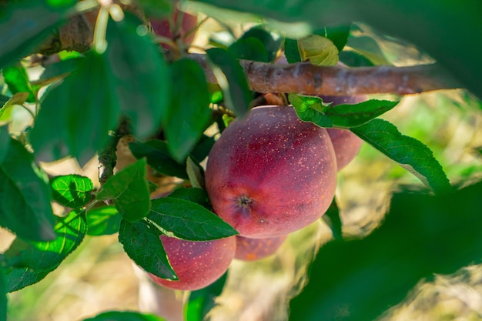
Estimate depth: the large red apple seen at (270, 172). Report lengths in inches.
22.4in.
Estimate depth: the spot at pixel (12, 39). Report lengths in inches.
15.3in.
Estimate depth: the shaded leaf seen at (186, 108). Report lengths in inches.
16.0in.
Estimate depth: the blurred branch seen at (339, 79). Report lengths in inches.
18.8in.
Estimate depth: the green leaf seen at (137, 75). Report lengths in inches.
14.9in.
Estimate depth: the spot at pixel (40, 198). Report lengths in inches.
16.7in.
